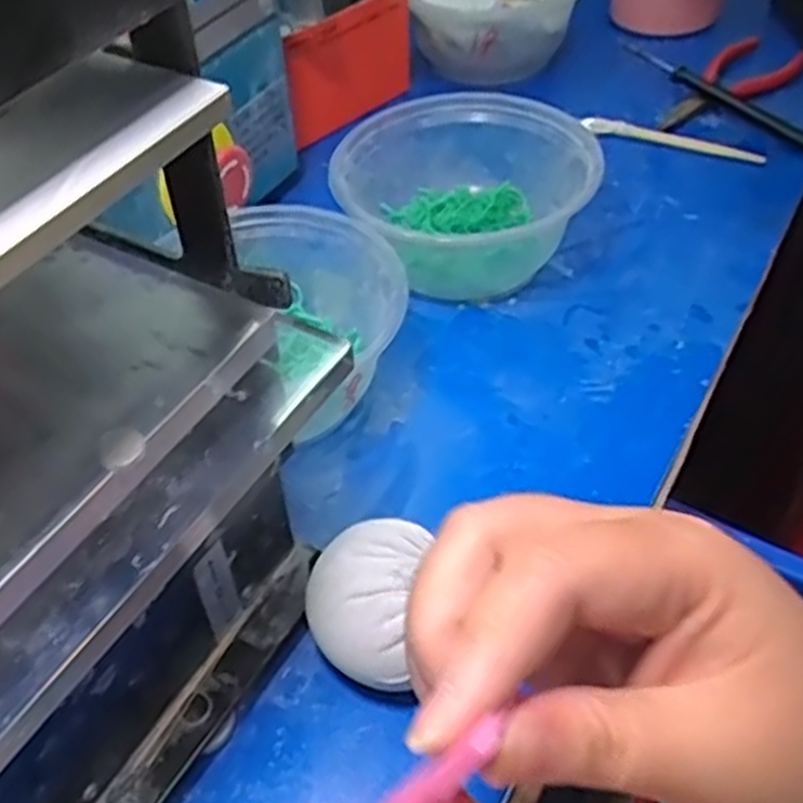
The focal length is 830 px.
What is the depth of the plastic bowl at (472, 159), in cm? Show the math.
Edge pixels: (327, 179), (603, 179)
Actual size ≈ 14.9 cm
Size in the image = 603 - 327 = 276 px
Distance from the camera = focal length · actual size / size in the image = 830 · 14.9 / 276 = 44.8 cm
